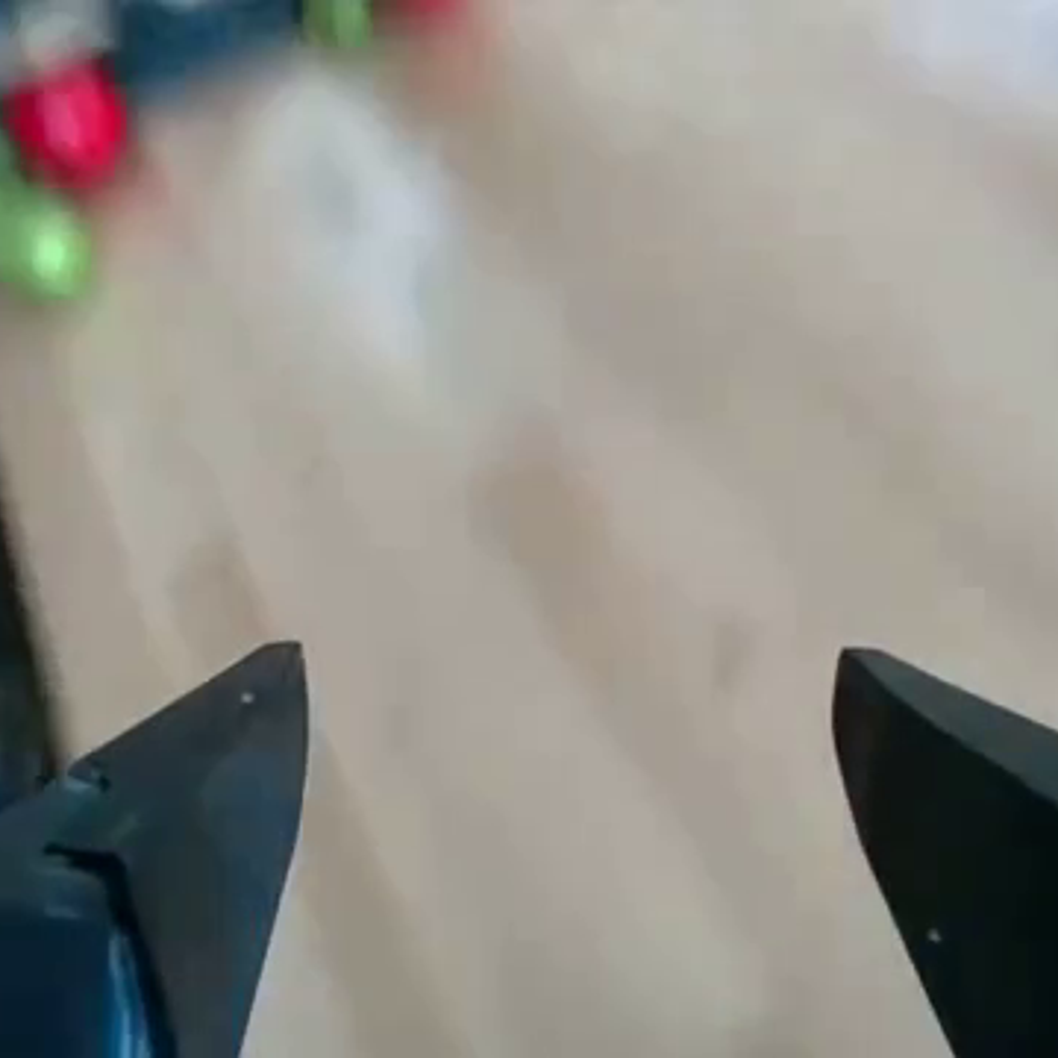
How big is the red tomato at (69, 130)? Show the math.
True span ≈ 6.6 cm
Edges: (23, 154), (121, 105)
Span in the image = √((121 - 23)² + (154 - 105)²) = 110 px
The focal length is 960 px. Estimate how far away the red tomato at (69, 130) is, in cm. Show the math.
Depth = focal length · true span / span in the image = 960 · 6.6 / 110 = 57.6 cm
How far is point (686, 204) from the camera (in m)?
0.469
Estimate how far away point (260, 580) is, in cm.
40.9
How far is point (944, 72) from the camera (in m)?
0.476
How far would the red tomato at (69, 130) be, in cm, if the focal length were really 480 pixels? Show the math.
Depth = focal length · true span / span in the image = 480 · 6.6 / 110 = 28.8 cm
